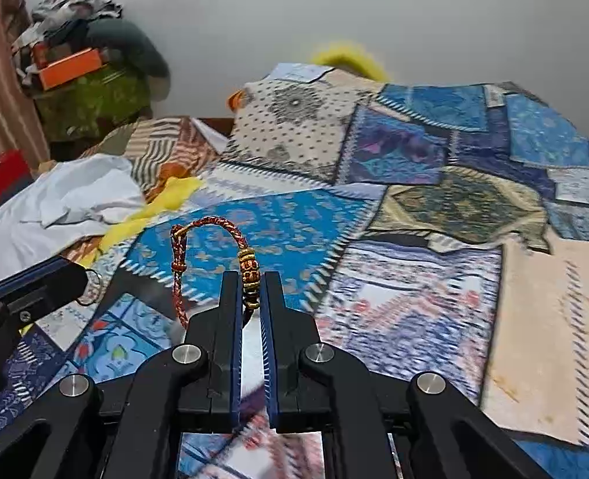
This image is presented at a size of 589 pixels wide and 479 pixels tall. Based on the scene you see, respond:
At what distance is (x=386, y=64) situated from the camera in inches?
51.43

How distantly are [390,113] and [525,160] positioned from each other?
29.0cm

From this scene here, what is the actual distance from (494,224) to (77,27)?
1.645 meters

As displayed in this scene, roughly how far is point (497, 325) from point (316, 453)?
16.9cm

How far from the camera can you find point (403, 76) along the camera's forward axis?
1.319 metres

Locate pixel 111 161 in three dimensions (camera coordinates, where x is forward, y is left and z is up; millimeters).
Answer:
(926, 529, 218)

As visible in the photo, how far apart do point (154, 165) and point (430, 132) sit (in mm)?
737

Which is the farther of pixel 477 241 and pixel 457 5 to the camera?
pixel 457 5

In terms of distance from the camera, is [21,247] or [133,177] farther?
[133,177]

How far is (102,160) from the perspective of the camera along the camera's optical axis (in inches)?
35.82

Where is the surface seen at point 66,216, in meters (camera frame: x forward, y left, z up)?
(0.666, 0.492, 0.039)

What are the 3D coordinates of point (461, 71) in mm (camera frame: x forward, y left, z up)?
(1228, -702, 643)

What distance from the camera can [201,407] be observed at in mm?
70

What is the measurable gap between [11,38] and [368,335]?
6.974 feet

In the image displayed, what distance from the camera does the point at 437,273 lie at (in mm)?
329

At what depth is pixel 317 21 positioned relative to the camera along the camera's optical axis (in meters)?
1.255

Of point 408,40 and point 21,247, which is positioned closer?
point 21,247

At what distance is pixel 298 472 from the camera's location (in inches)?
7.25

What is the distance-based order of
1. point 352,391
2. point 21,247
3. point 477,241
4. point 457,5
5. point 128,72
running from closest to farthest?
1. point 352,391
2. point 477,241
3. point 21,247
4. point 457,5
5. point 128,72

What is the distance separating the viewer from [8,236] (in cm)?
62.7

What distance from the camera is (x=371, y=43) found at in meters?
1.262

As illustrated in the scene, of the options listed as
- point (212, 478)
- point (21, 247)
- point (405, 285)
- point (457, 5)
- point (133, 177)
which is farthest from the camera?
point (457, 5)

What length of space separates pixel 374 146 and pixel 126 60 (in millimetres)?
1342
